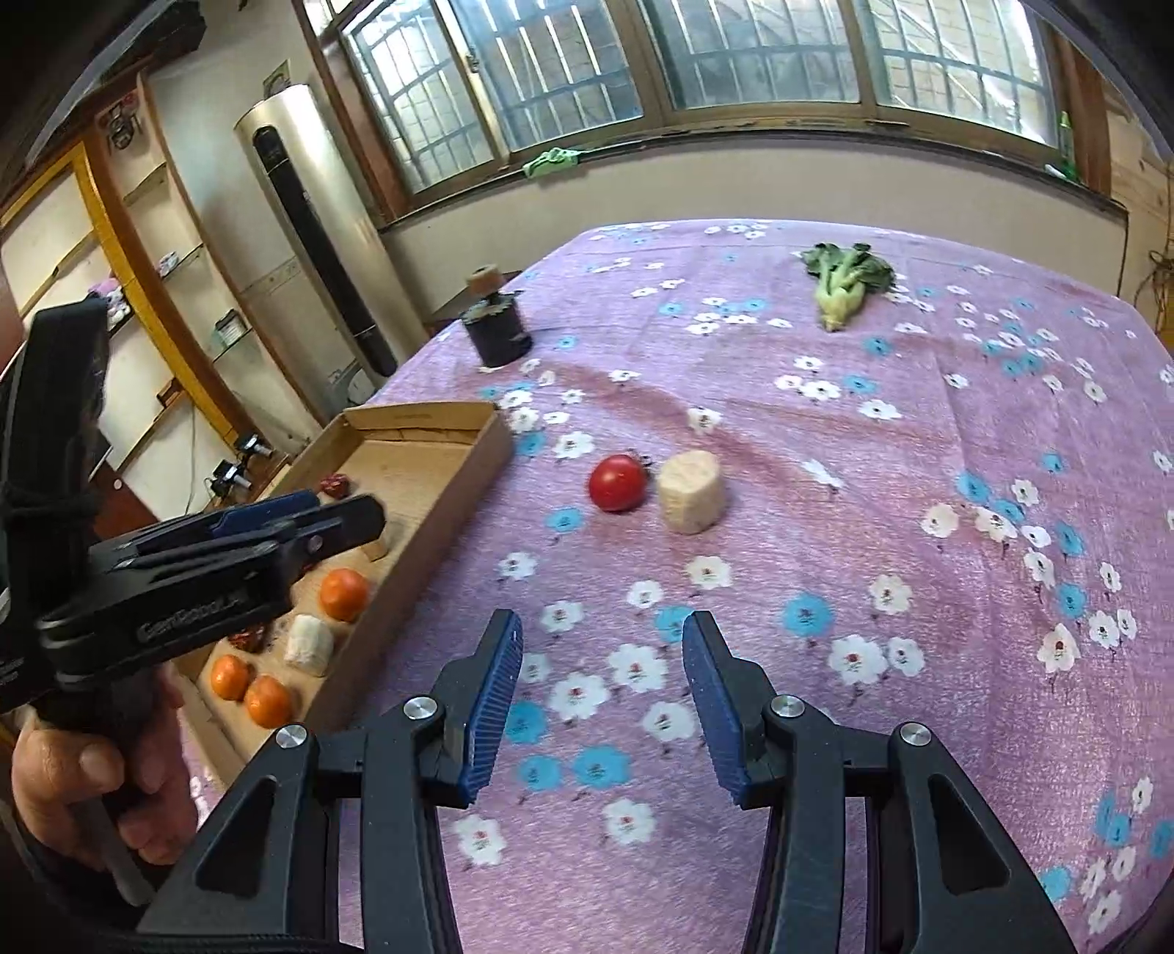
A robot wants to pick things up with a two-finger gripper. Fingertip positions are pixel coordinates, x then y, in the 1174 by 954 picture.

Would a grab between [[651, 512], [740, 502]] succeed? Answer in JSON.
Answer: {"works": true}

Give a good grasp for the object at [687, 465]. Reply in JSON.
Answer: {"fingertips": [[643, 514], [746, 494]]}

